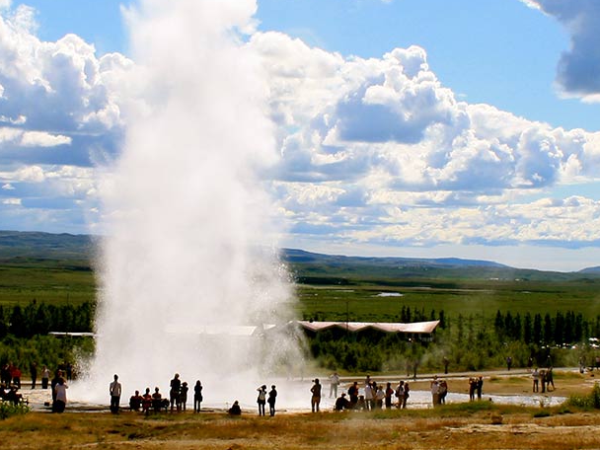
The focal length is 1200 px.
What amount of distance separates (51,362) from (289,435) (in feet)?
89.0

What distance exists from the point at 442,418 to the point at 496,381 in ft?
76.4

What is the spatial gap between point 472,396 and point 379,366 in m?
18.4

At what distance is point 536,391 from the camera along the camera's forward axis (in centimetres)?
5329

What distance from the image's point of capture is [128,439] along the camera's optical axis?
103ft

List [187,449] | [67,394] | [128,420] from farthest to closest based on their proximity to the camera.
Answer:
[67,394] → [128,420] → [187,449]

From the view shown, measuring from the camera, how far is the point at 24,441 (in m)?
30.1

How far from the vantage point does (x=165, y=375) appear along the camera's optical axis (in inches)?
1869

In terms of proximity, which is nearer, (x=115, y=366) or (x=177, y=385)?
(x=177, y=385)

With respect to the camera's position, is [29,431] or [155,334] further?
[155,334]

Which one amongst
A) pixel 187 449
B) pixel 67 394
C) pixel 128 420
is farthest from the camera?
pixel 67 394

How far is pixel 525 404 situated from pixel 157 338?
15.1 m

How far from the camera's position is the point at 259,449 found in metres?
29.1

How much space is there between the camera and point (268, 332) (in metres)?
53.0

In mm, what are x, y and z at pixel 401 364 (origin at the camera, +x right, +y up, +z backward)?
(5419, -7557, -65180)

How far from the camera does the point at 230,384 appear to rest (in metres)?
48.6

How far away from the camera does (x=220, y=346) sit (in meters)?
50.3

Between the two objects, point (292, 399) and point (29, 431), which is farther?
point (292, 399)

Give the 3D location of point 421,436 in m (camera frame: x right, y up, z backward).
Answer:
(3.20, -5.60, -31.96)

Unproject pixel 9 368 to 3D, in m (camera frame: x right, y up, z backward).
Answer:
(-11.27, -5.58, -46.33)

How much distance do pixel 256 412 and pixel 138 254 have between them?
11702mm

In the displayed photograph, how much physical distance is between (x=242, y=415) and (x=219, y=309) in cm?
1299

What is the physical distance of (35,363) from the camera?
54698mm
